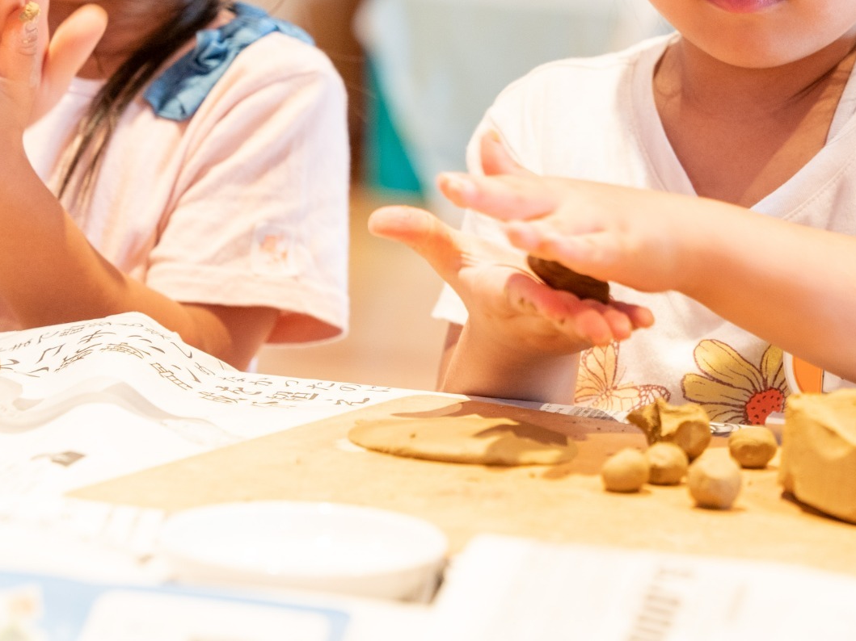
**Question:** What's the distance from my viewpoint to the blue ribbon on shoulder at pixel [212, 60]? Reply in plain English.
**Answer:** The blue ribbon on shoulder at pixel [212, 60] has a depth from the camera of 129.6 cm.

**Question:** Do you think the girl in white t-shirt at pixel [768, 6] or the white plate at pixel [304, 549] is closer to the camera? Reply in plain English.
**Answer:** The girl in white t-shirt at pixel [768, 6] and the white plate at pixel [304, 549] differ in depth, and the closer of them is the white plate.

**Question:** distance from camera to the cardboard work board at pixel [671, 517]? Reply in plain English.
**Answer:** The cardboard work board at pixel [671, 517] sits 85.1 cm from the camera.

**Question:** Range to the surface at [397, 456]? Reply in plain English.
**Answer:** The camera is separated from the surface at [397, 456] by 90.3 cm.

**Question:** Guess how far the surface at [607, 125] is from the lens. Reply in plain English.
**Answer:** Measured from the camera, the surface at [607, 125] is 118.9 cm away.

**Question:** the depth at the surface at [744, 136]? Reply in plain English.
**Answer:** The surface at [744, 136] is at a depth of 116.7 cm.

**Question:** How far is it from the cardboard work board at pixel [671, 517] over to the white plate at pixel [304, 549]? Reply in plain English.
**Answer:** The cardboard work board at pixel [671, 517] and the white plate at pixel [304, 549] are 12.8 cm apart.

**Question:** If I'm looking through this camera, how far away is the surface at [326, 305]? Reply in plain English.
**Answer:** The camera sees the surface at [326, 305] at a depth of 126.6 cm.

